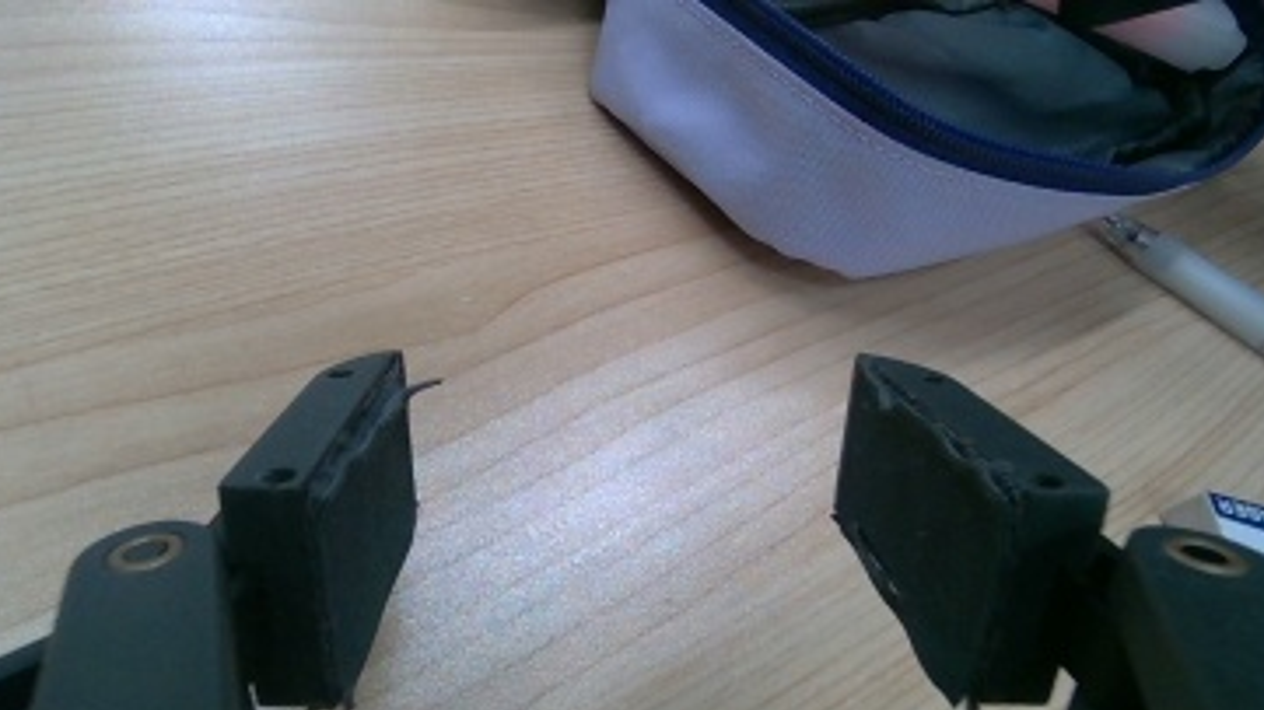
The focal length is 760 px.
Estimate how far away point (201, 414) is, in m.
0.127
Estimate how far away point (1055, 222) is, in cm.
16.7
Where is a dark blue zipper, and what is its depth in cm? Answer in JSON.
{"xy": [786, 40], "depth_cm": 15.6}
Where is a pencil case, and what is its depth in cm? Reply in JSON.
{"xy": [898, 131], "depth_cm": 14.7}
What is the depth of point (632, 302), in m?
0.165
